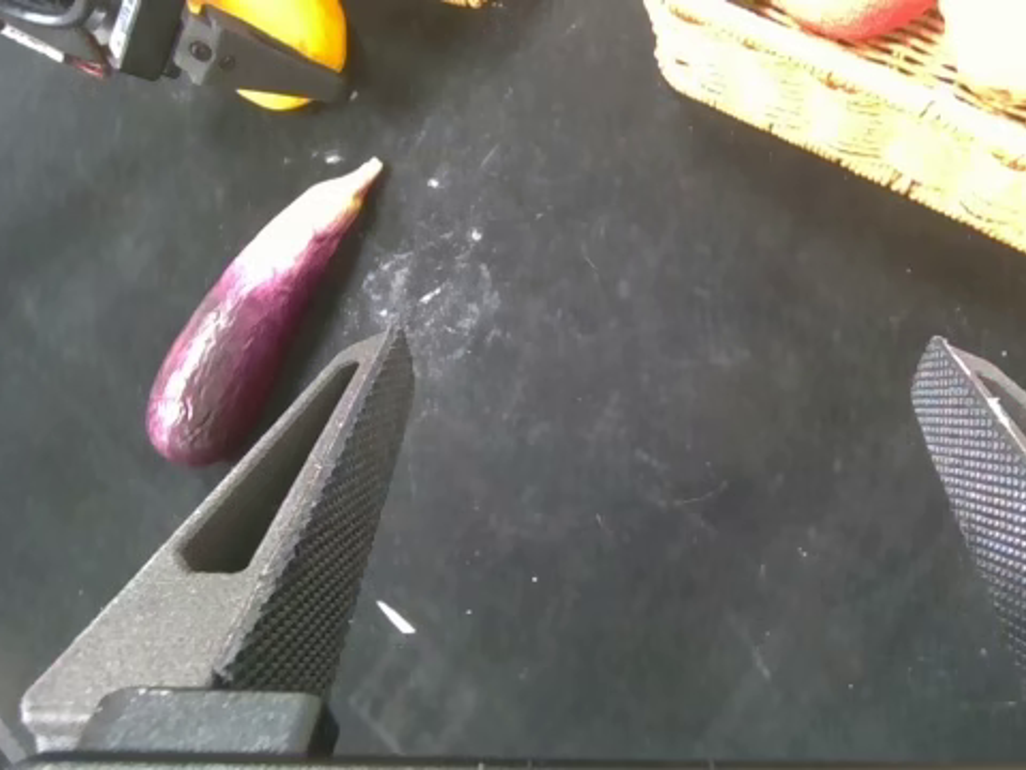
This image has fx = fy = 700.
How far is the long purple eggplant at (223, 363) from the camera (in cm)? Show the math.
Actual size ~ 14.5 cm
Edges: (176, 460), (311, 188)
Size in pixels = sqrt((311 - 176)**2 + (460 - 188)**2) = 304 px
Depth = focal length * actual size / size in pixels = 700 * 14.5 / 304 = 33.4 cm
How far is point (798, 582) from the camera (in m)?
0.262
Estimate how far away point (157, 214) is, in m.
0.395
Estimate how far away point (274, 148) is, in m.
0.377
